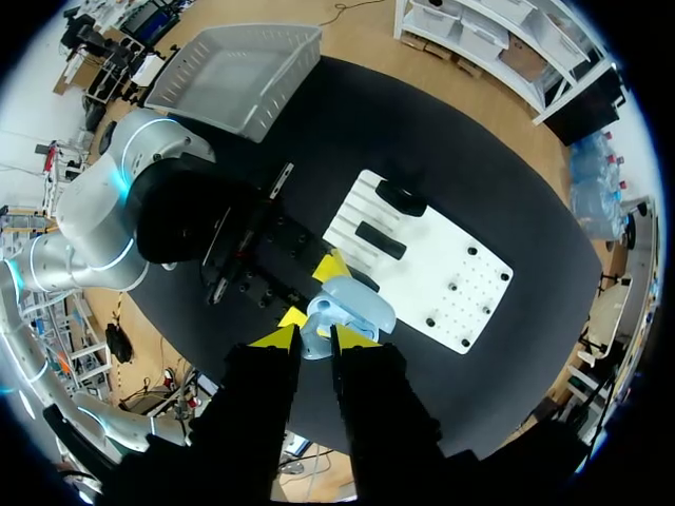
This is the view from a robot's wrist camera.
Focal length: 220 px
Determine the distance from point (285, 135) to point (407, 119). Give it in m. It's about 0.196 meters.
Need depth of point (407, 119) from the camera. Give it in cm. Maybe 29.1 centimeters.
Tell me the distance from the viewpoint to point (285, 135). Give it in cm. Approximately 32.2 centimeters.
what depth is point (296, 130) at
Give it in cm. It's 31.9 centimeters away.
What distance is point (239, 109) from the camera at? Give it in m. I'd say 0.337 meters.
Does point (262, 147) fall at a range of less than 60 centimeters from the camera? yes
